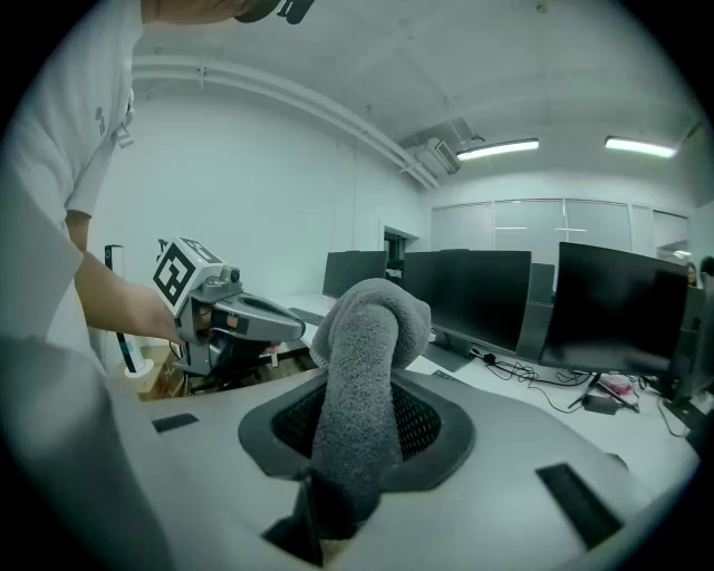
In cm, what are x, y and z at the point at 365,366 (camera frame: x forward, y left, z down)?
(8.2, -0.3, 4.2)

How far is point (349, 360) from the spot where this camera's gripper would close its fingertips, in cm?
2.6

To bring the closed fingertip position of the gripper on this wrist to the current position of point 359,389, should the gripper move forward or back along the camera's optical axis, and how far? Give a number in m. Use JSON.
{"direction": "back", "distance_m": 0.029}

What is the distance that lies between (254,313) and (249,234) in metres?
1.668

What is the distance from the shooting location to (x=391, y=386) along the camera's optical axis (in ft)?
0.269

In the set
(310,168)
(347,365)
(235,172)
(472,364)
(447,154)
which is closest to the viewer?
(347,365)

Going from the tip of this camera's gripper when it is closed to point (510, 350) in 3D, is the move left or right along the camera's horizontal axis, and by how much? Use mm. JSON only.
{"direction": "right", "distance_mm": 476}

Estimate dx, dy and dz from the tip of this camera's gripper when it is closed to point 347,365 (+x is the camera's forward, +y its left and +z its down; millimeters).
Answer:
(-24, -1, -11)

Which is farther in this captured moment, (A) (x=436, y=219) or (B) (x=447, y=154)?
(A) (x=436, y=219)

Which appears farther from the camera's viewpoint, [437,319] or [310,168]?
[310,168]

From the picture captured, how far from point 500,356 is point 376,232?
7.457ft

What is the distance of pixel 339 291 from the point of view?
3.625ft

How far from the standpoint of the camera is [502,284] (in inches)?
16.96

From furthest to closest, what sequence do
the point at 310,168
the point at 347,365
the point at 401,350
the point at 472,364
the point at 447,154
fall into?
the point at 447,154
the point at 310,168
the point at 472,364
the point at 401,350
the point at 347,365

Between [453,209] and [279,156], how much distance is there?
304.0 cm

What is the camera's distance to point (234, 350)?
0.565 ft

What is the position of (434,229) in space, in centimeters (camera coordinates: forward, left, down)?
(320.3, -155.5, -114.1)

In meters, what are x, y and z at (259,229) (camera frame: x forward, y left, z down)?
(1.490, 0.990, -0.552)

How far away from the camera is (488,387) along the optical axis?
407 mm

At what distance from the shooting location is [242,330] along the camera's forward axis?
159 mm

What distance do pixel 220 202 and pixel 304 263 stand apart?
106.1 cm

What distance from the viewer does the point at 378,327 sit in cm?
9.3

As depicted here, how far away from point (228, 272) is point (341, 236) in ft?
6.681

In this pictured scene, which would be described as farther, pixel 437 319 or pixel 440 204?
pixel 440 204

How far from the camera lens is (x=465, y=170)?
2548 mm

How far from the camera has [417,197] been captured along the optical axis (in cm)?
318.6

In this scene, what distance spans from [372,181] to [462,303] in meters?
2.466
